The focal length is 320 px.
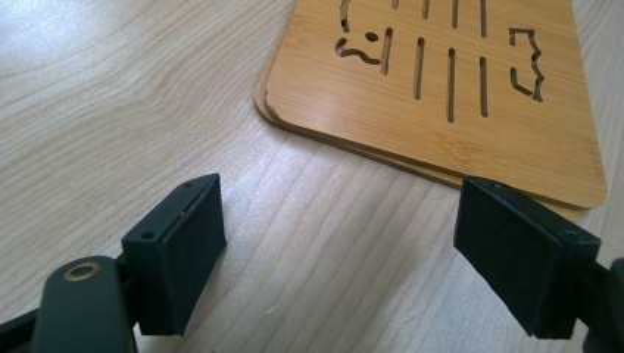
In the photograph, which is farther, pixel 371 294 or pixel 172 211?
pixel 371 294

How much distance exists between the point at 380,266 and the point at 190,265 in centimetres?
6.3

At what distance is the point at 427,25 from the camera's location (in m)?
0.146

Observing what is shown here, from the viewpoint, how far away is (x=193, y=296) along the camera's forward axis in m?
0.072

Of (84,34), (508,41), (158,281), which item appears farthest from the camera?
(508,41)

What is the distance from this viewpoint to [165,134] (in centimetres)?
11.3

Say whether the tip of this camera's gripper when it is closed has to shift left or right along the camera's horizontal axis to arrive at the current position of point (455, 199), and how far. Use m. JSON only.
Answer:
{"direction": "right", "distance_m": 0.045}

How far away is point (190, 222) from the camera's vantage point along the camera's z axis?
2.75 inches

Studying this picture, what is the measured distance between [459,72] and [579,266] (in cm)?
9.9

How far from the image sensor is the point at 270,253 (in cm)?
10.3

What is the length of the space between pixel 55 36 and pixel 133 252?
4.46 inches

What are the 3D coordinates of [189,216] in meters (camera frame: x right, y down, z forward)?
(-0.026, 0.009, 0.069)

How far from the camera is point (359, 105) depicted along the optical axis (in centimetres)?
12.2

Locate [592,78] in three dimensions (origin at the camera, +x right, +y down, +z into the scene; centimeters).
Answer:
(14.6, -5.0, 16.4)

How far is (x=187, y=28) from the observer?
134 mm

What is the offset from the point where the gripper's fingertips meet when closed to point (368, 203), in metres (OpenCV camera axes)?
(0.010, 0.003, 0.003)

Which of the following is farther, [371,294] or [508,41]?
[508,41]

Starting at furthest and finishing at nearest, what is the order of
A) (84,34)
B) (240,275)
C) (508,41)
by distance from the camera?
(508,41) → (84,34) → (240,275)

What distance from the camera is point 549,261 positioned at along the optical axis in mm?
63

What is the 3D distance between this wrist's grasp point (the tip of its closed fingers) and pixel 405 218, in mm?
25

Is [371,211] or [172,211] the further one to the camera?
[371,211]

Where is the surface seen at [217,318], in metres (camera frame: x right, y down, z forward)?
(-0.028, 0.042, 0.093)

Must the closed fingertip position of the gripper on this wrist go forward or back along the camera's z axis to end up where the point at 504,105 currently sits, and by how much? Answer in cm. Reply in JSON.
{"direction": "forward", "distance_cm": 2.1}

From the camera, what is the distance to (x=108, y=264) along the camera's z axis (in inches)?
2.39

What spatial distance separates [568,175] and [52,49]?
0.205 m
